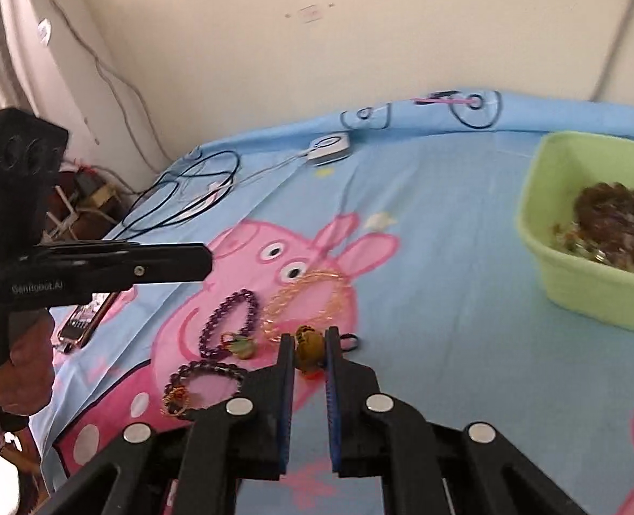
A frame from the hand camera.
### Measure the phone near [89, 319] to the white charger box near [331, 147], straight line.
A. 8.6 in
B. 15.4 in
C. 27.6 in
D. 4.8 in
B. 15.4 in

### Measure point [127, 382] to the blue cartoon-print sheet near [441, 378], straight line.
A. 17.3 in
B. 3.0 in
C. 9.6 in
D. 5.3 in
C. 9.6 in

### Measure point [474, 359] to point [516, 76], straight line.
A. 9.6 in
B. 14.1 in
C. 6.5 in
B. 14.1 in

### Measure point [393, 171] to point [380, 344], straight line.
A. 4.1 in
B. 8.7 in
B. 8.7 in

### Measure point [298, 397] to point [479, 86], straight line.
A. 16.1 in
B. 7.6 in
A. 16.1 in

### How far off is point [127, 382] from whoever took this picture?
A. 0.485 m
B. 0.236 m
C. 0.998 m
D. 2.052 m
B. 0.236 m

